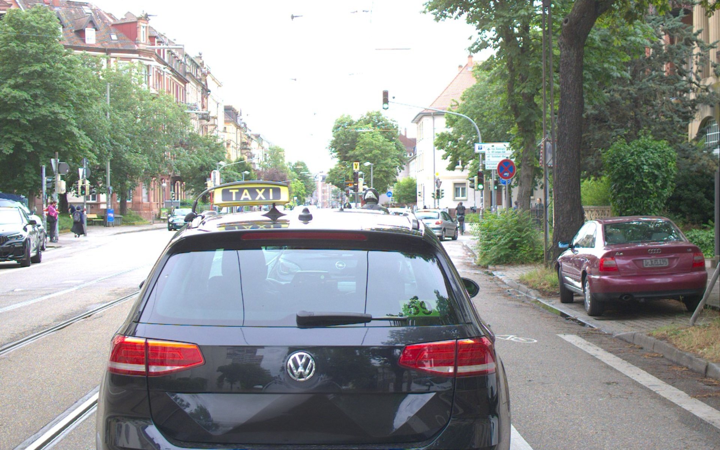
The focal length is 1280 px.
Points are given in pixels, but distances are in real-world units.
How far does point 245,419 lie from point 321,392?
1.09ft

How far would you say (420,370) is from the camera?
490 centimetres

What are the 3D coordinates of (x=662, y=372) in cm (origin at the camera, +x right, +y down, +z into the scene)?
(298, 148, 1254)

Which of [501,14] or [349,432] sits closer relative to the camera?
[349,432]

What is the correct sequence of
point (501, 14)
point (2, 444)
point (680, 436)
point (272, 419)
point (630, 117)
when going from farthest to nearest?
point (630, 117) > point (501, 14) > point (680, 436) > point (2, 444) > point (272, 419)

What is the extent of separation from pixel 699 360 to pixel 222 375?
871 cm

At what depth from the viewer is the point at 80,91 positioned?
253 feet

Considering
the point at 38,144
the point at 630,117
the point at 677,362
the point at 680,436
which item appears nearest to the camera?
the point at 680,436

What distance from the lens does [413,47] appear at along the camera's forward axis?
192 ft

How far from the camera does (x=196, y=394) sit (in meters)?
4.89

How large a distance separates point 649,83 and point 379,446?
35.4 metres

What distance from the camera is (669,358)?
1360 cm

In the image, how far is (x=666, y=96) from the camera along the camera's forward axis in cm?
4245

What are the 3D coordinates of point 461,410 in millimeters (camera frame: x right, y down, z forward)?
(400, 728, 4969)

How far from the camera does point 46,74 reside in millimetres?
75122

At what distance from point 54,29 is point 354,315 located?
2932 inches

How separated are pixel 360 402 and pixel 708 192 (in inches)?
1491

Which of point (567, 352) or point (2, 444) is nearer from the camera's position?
point (2, 444)

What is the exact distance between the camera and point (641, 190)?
1405 inches

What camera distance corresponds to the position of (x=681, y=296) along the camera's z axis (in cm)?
1791

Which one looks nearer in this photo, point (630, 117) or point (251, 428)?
point (251, 428)

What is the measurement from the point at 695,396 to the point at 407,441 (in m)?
6.52

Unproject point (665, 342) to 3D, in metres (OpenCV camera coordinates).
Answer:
(3.35, 1.33, 13.99)
